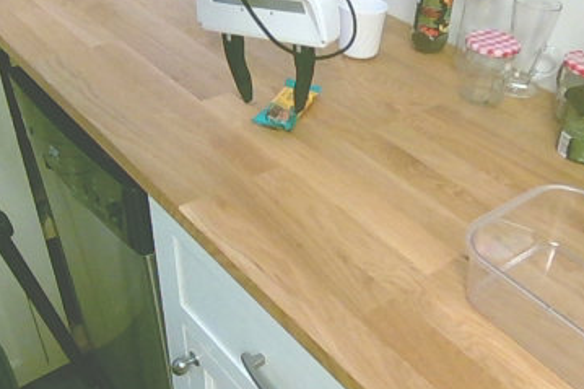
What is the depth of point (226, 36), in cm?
84.1
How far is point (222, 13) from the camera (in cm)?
81.8
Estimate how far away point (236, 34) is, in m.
0.83
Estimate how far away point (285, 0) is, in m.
0.77
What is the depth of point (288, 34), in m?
0.78
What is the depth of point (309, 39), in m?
0.77
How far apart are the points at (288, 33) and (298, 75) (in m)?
0.06
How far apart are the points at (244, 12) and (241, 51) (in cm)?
6.3
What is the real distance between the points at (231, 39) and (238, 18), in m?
0.04
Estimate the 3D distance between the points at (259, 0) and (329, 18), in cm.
9.4
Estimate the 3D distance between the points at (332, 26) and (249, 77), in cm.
16.6
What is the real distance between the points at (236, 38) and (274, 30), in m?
0.07
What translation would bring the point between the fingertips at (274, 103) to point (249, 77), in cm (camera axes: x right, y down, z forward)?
-3.4, -3.6, 0.5
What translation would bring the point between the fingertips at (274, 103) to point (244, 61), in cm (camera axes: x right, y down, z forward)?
-3.7, -5.5, -1.3
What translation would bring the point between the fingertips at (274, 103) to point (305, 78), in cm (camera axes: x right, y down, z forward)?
4.6, -2.4, -4.7
